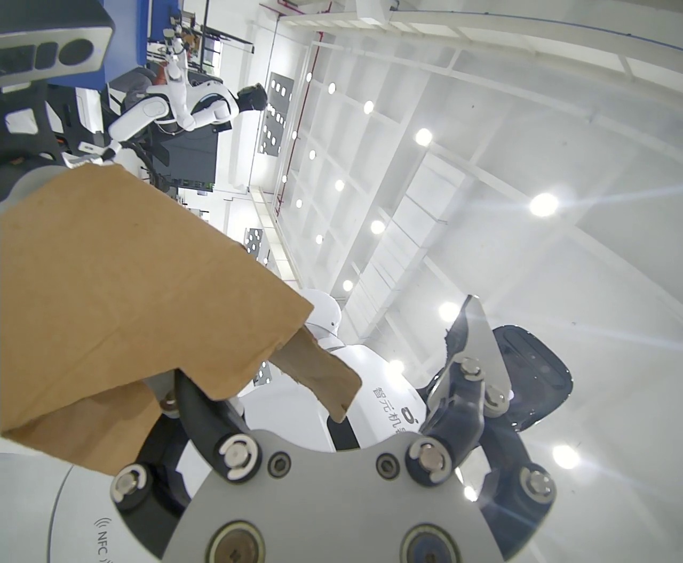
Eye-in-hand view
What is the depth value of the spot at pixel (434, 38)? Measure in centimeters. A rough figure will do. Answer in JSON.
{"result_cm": 452}
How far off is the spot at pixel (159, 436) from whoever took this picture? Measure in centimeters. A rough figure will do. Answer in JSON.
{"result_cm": 8}
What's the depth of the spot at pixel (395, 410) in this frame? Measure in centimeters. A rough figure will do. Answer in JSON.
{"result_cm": 29}
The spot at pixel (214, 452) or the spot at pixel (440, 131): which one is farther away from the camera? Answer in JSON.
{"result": "spot at pixel (440, 131)"}
